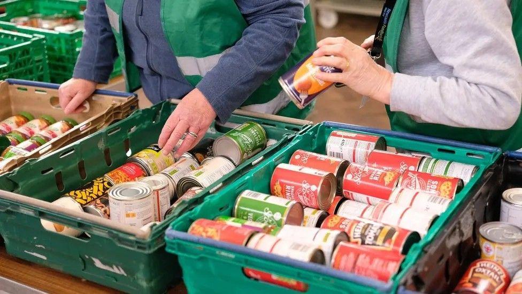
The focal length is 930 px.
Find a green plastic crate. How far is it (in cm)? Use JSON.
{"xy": [317, 277], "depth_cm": 128.1}
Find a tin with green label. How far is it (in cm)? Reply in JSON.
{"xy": [268, 209], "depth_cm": 146.9}
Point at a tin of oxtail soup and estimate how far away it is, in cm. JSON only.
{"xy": [373, 233], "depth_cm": 138.5}
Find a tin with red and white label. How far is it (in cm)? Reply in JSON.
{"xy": [287, 248], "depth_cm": 133.2}
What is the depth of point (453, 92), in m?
1.515
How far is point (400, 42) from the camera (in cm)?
165.1
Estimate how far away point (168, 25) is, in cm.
185.3
